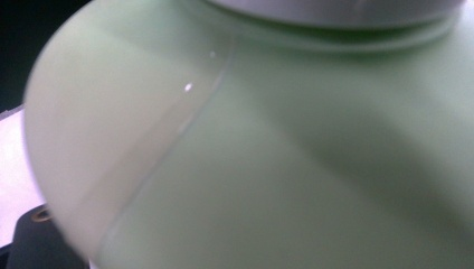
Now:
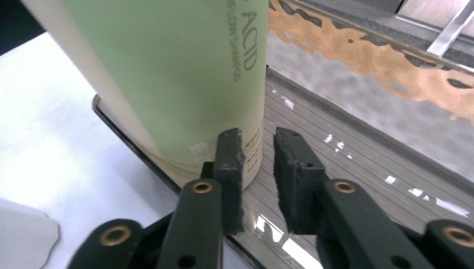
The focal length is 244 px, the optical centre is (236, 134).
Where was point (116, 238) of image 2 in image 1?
on the gripper
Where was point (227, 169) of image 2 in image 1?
out of view
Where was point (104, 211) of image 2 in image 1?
out of view
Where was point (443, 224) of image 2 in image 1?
on the gripper
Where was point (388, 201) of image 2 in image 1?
out of view
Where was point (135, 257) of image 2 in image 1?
on the gripper
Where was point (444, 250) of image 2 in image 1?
on the gripper
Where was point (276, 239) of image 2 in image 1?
out of view
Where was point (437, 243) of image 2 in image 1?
on the gripper
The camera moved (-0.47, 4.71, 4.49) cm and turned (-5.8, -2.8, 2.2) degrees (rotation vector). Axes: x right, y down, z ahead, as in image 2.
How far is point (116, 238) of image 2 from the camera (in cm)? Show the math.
Match in image 1: it moves with the camera, so can't triangulate
Depth: about 5.6 cm
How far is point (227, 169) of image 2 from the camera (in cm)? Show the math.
Match in image 1: out of view, so can't triangulate
Depth: about 7.4 cm
